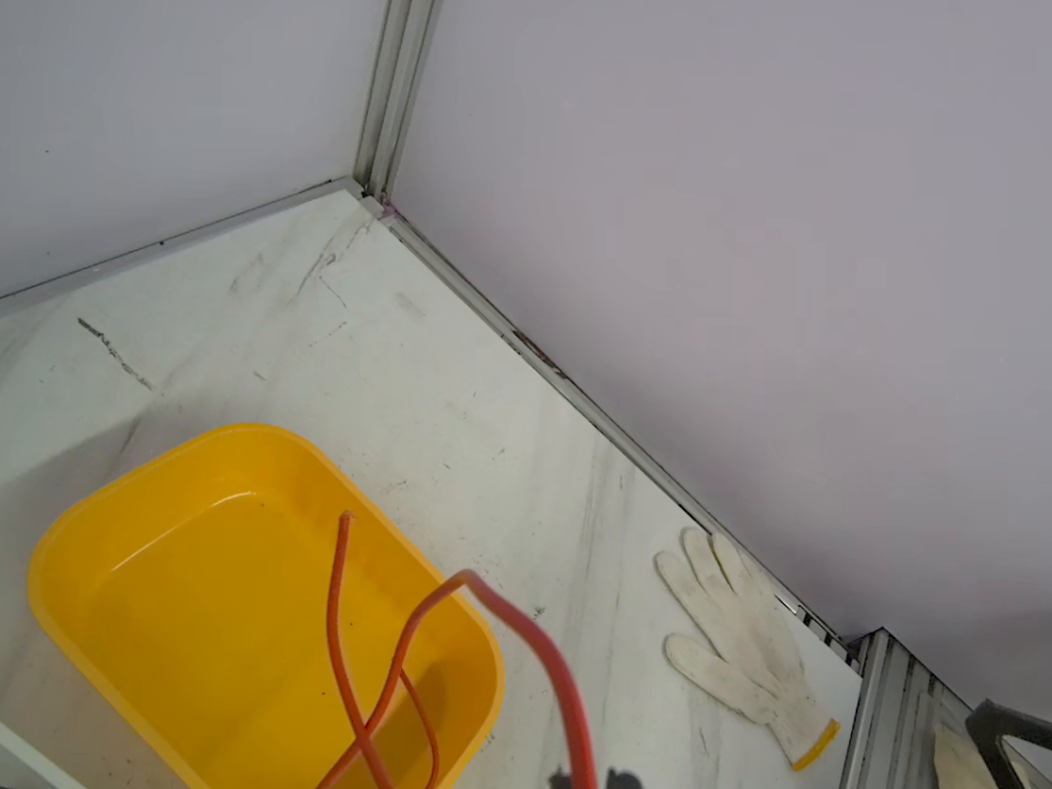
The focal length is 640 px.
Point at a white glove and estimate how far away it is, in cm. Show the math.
Location: (750, 676)
Endpoints: (656, 556), (835, 734)
Apparent size = sqrt((835 - 656)^2 + (734 - 556)^2) = 252 px
Physical size: about 22.2 cm
Depth = focal length * physical size / apparent size = 640 * 22.2 / 252 = 56.4 cm
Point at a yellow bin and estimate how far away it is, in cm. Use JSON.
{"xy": [184, 569], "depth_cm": 40.1}
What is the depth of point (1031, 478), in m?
0.536
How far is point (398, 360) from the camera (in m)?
0.570
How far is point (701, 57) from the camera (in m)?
0.493
